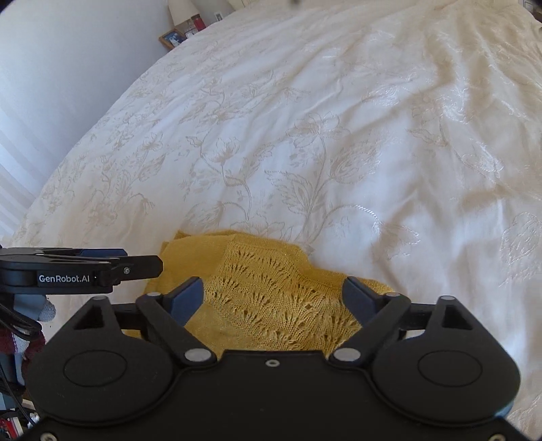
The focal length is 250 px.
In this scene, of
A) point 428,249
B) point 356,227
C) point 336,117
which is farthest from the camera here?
point 336,117

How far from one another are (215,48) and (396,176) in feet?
2.349

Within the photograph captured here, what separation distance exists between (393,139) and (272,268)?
0.175 meters

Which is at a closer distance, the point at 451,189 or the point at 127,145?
the point at 451,189

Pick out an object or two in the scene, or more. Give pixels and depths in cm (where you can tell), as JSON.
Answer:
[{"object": "wall", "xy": [68, 68]}, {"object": "embroidered bedspread", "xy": [339, 136], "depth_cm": 25.1}]

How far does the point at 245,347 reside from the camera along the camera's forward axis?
0.489ft

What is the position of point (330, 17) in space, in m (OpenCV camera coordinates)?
(0.157, -0.579, 0.520)

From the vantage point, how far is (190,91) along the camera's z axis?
48.0 cm

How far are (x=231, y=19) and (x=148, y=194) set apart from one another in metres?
1.036

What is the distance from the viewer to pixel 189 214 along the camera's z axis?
0.873 ft

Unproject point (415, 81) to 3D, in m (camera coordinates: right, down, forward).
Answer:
(0.194, -0.195, 0.266)

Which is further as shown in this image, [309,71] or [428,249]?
[309,71]

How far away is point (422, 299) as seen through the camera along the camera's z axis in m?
0.144

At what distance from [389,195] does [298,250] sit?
91mm

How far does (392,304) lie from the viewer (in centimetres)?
8.2

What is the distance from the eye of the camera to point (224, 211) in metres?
0.249

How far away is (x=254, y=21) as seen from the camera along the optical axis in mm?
699

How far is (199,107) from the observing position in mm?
408
